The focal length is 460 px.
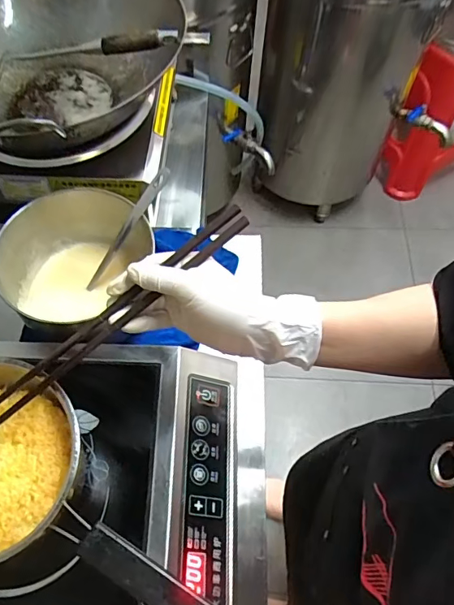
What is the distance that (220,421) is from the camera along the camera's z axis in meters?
0.531

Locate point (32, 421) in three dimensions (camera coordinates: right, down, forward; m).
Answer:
(-0.190, 0.117, 0.420)

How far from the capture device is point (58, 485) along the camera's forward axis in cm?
39.3

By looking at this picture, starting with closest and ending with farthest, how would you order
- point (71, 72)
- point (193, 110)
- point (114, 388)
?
point (114, 388) → point (71, 72) → point (193, 110)

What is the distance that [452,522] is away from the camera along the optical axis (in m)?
0.248

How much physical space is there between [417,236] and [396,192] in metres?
0.198

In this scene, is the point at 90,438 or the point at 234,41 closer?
the point at 90,438

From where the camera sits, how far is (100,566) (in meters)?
0.331

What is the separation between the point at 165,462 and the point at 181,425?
0.046 m

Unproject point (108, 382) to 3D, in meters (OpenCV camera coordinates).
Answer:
(-0.139, 0.094, 0.518)

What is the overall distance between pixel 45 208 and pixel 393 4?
101.8 centimetres

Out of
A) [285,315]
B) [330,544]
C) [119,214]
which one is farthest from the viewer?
[119,214]

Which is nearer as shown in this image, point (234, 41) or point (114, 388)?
point (114, 388)

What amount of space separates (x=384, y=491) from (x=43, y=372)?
29.8 cm

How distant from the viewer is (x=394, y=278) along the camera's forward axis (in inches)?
76.98

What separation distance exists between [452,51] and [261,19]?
106.5cm

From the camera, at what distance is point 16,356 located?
0.531 metres

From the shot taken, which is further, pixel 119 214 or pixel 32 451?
pixel 119 214

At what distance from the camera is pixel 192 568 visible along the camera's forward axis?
440mm

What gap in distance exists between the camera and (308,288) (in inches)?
75.49

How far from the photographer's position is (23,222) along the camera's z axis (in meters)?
0.593

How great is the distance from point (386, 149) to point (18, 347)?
1530 mm

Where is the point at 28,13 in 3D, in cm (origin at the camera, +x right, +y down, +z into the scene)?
(-36.8, -52.1, 86.8)
